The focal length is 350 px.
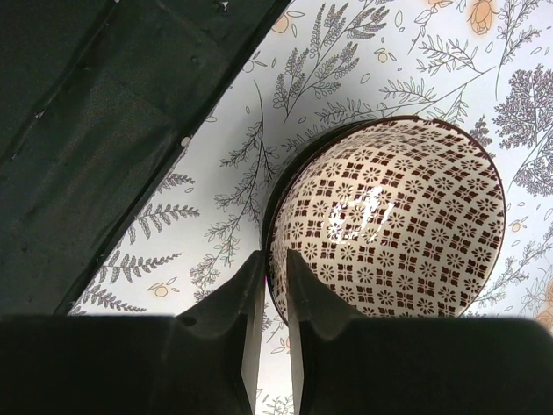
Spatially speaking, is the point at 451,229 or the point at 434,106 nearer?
the point at 451,229

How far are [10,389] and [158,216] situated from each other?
181 millimetres

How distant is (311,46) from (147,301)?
0.18m

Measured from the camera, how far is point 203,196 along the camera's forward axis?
0.682 ft

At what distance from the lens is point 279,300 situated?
158mm

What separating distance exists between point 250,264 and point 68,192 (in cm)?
13.0

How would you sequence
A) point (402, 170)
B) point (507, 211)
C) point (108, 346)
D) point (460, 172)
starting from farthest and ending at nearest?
point (507, 211)
point (402, 170)
point (460, 172)
point (108, 346)

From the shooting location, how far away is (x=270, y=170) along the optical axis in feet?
0.70

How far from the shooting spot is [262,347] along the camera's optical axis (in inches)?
9.70

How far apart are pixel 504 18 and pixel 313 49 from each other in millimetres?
133

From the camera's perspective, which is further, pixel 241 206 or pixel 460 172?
pixel 241 206

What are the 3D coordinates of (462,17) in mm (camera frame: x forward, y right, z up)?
(217, 118, 121)

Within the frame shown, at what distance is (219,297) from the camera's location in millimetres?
91

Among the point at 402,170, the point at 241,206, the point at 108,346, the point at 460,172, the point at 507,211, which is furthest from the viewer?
the point at 507,211

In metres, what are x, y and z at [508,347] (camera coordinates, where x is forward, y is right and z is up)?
(0.032, 0.022, -0.013)

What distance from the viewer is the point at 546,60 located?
9.45 inches

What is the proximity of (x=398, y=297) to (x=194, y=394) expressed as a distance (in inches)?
6.33

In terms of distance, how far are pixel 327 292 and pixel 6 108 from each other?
18.3 centimetres

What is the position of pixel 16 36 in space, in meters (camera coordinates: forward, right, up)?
(0.165, -0.125, 0.082)

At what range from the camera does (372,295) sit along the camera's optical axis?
19.6cm

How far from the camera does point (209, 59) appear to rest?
191 mm

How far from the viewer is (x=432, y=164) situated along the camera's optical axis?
6.74 inches

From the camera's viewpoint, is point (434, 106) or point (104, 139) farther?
point (434, 106)
